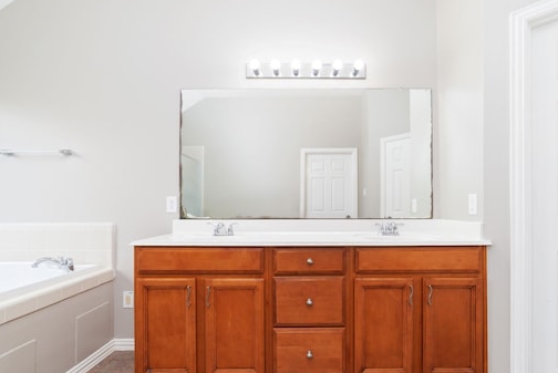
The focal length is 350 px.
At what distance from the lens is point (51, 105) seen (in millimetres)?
2626

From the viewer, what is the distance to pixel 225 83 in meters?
2.56

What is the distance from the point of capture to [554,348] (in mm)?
1616

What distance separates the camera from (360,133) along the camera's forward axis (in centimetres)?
245

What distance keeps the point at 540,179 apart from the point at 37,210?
321 centimetres

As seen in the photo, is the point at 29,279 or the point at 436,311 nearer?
the point at 436,311

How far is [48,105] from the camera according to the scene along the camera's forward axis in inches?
104

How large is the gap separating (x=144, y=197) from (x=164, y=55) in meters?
1.03

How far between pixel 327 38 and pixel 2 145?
247 centimetres

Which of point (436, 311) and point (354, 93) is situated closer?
point (436, 311)

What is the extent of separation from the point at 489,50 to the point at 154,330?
235 cm

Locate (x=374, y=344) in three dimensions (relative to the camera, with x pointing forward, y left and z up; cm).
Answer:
(180, -52, -86)

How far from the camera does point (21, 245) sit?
2.56m

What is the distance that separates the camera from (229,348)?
1.83 m

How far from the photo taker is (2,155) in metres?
2.63

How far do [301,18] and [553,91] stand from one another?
1.65 meters

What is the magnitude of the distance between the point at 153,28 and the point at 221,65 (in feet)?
1.84

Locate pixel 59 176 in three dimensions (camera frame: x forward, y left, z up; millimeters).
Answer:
(2598, 1577, 65)

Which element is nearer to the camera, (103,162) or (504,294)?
(504,294)

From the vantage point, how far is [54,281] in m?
2.02

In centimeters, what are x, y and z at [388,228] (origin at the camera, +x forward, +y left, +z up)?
(229, -74, -29)
